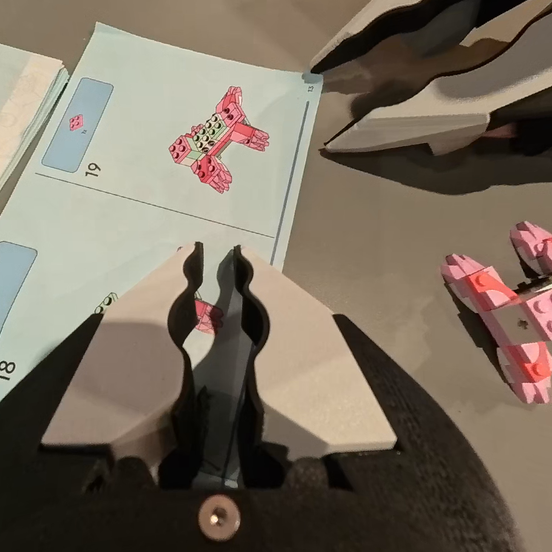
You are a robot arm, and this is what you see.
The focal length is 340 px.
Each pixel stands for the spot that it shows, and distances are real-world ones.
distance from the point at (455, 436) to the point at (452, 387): 9.8 cm
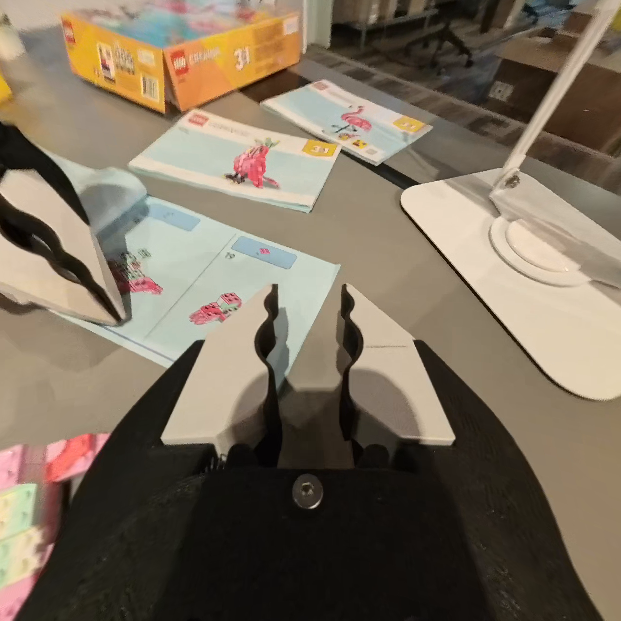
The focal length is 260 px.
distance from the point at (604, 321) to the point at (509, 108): 286.7 cm
